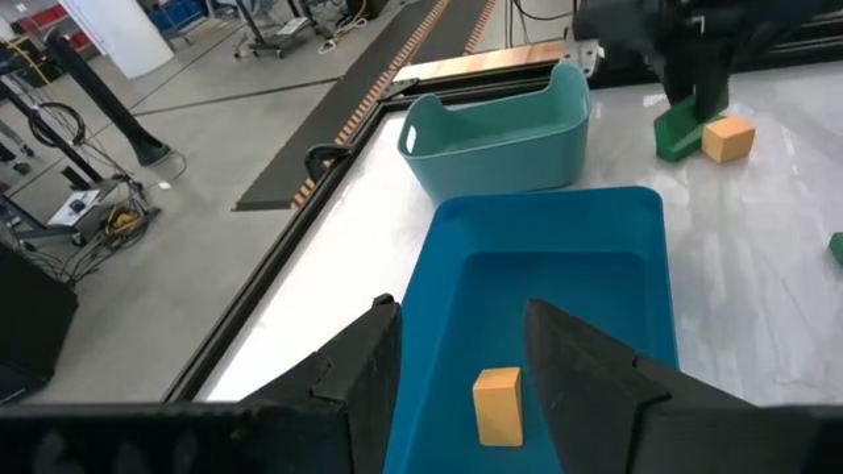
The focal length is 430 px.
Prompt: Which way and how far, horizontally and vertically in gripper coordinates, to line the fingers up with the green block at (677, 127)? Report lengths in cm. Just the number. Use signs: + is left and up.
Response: -19.7, 2.5

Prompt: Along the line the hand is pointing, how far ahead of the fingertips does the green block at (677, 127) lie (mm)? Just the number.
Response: 264

